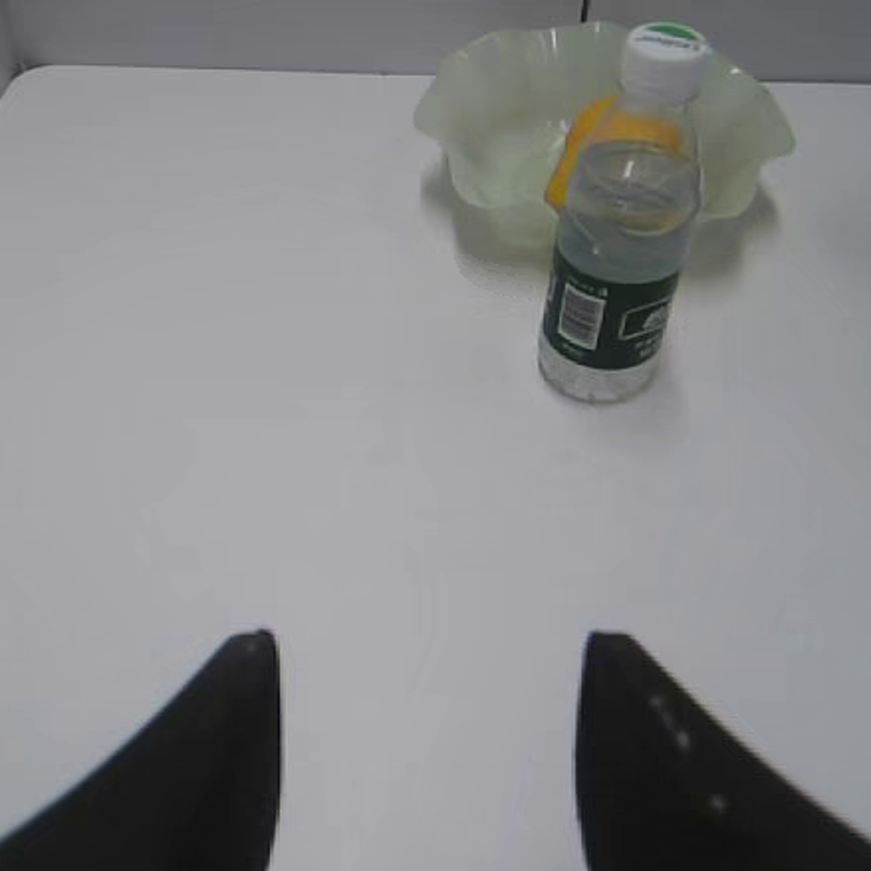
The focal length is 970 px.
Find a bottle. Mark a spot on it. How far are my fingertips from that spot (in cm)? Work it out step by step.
Where the fingertips would meet: at (426, 730), depth ≈ 12.0 cm
Bottle: at (627, 217), depth ≈ 40.3 cm
Ahead = object depth − fingertip depth = 40.3 − 12.0 = 28.3 cm
Right of the fingertips ≈ 8.9 cm
Down from the fingertips ≈ -12.8 cm
Distance = √(ahead² + right² + down²) = √(28.3² + 8.9² + (-12.8)²) = 32.3 cm
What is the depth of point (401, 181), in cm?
60.6
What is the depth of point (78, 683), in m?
0.376
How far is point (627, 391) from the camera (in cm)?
47.6
